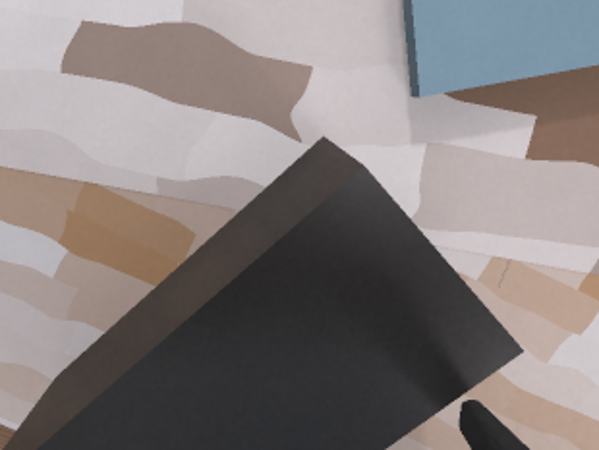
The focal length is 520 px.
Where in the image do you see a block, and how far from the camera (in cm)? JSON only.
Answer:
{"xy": [230, 396], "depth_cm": 10.3}

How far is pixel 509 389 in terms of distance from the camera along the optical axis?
0.602 feet

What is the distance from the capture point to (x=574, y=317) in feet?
0.585

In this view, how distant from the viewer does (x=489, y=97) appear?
15.9 centimetres

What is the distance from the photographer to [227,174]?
6.25 inches

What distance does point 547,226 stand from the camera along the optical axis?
170 millimetres

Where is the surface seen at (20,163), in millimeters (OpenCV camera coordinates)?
(-87, -19, 153)

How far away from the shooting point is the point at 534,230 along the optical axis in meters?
0.170

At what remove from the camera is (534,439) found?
0.189m

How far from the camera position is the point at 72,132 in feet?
0.500
